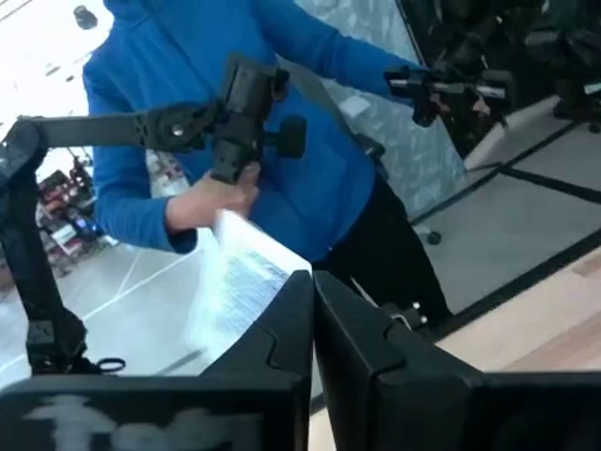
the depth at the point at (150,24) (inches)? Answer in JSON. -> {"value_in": 21.0}
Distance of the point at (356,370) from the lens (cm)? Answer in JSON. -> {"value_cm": 6.8}
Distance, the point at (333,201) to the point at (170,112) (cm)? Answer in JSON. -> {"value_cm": 31.3}
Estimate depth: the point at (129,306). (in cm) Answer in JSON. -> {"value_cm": 317.6}
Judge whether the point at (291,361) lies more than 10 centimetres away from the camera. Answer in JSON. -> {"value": false}
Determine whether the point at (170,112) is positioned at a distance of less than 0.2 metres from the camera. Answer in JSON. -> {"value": false}
